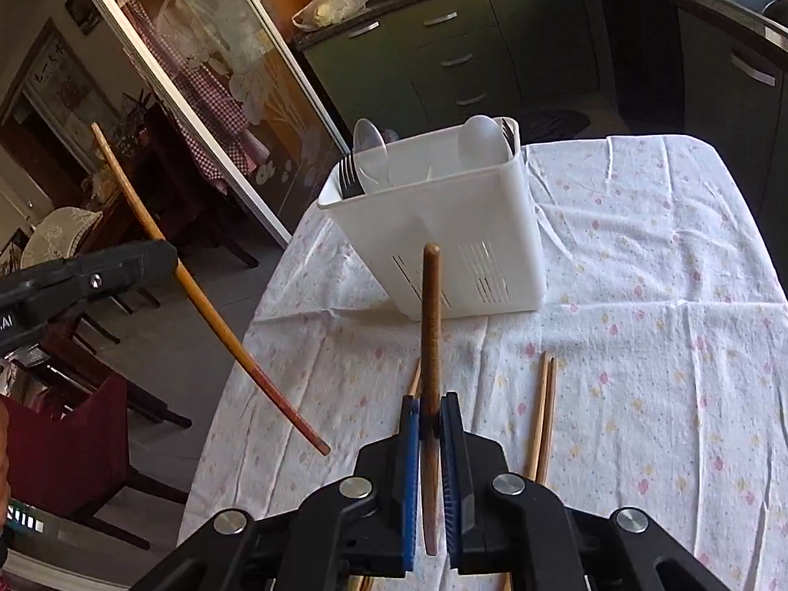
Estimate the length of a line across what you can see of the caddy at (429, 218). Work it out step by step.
Physical size ≈ 14.3 cm
Edges: (332, 223), (534, 213)
Size in pixels = sqrt((534 - 332)^2 + (223 - 213)^2) = 202 px
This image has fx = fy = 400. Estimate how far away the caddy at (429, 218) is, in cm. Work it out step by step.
Distance = focal length * physical size / size in pixels = 400 * 14.3 / 202 = 28.3 cm
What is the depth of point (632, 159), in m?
0.41
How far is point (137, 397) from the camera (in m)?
1.34
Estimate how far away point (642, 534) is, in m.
0.06
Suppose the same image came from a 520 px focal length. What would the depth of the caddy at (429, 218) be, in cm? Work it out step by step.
Distance = focal length * physical size / size in pixels = 520 * 14.3 / 202 = 36.8 cm
